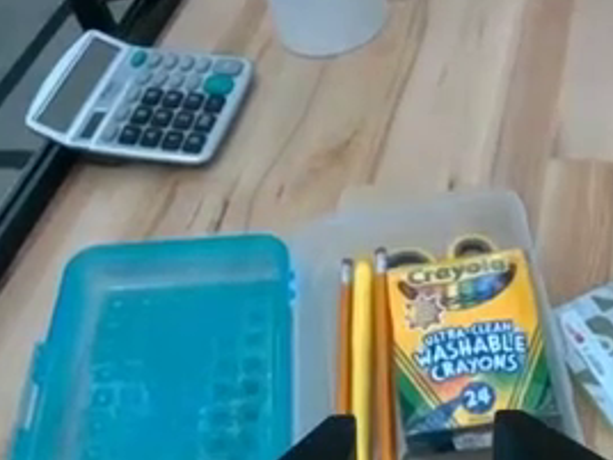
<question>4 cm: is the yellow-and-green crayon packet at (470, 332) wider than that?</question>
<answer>yes</answer>
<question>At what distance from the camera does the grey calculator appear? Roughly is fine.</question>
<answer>58 cm</answer>
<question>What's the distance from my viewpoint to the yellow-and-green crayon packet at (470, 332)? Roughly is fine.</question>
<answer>37 cm</answer>
